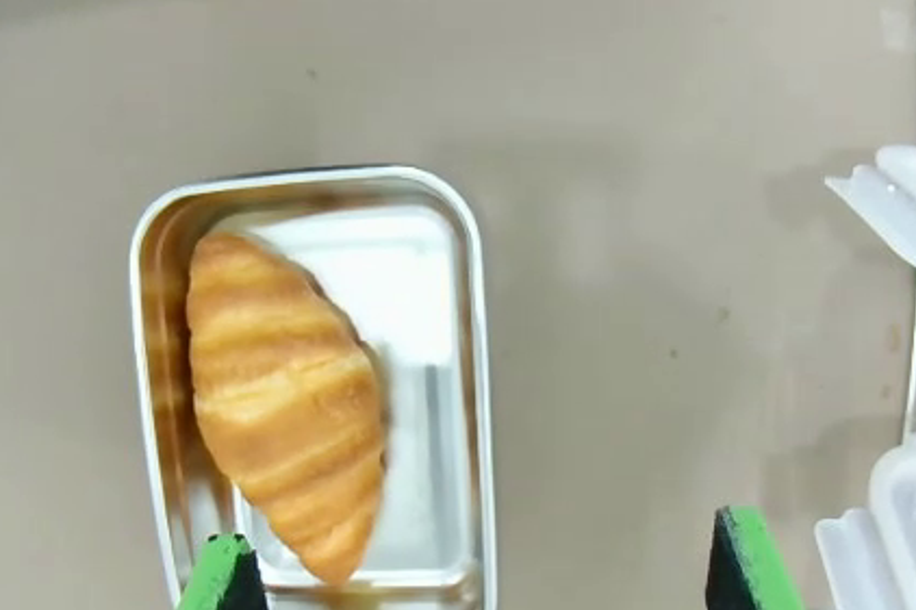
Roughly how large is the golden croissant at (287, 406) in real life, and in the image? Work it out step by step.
True span ≈ 12.1 cm
Edges: (277, 254), (299, 559)
Span in pixels = √((299 − 277)² + (559 − 254)²) = 306 px
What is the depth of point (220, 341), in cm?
28.2
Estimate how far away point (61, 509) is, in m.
0.344
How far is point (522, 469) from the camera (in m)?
0.326
